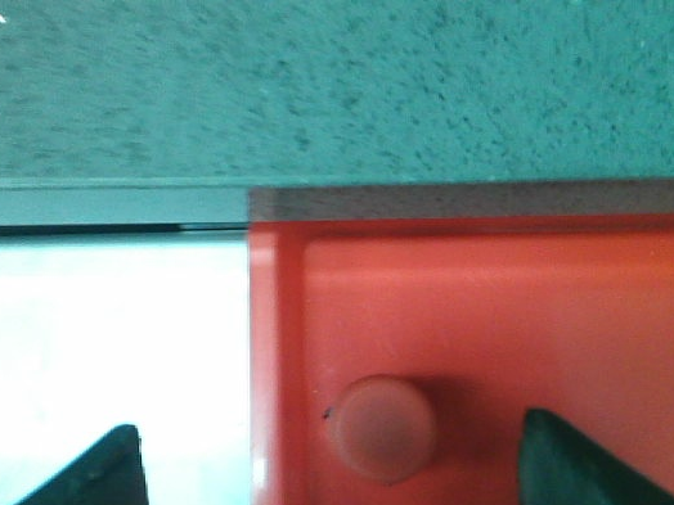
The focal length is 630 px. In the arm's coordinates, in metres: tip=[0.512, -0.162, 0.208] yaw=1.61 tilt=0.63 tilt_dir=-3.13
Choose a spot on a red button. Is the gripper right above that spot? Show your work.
Red button: at (385, 428)
Spot straight below the gripper: (335, 469)
Gap right in the picture ≈ 0.017 m
Gap up in the picture ≈ 0.012 m
Picture right, in the arm's axes = (cos(yaw), sin(yaw)) = (cos(1.61), sin(1.61)) = (-0.039, 0.999)
Picture up, in the arm's axes = (-sin(yaw), cos(yaw)) = (-0.999, -0.039)
Move = gap right × picture right + gap up × picture up = 0.017 × (-0.039, 0.999) + 0.012 × (-0.999, -0.039) = (-0.013, 0.017) m
Goal = tip + move = (0.512, -0.162) + (-0.013, 0.017) = (0.499, -0.145) m
Length of the move = √((-0.013)² + 0.017²) = 0.021 m
Lined up (within 0.02 m)? 0.021 ≥ 0.02, so no
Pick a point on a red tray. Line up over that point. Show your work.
Red tray: at (275, 387)
Spot straight below the gripper: (335, 469)
Gap right in the picture ≈ -0.024 m
Gap up in the picture ≈ 0.032 m
Picture right, in the arm's axes = (cos(yaw), sin(yaw)) = (cos(1.61), sin(1.61)) = (-0.039, 0.999)
Picture up, in the arm's axes = (-sin(yaw), cos(yaw)) = (-0.999, -0.039)
Move = gap right × picture right + gap up × picture up = -0.024 × (-0.039, 0.999) + 0.032 × (-0.999, -0.039) = (-0.031, -0.025) m
Goal = tip + move = (0.512, -0.162) + (-0.031, -0.025) = (0.481, -0.187) m
Length of the move = √((-0.031)² + (-0.025)²) = 0.040 m
Lined up to begin with (within 0.02 m)? 0.040 ≥ 0.02, so no
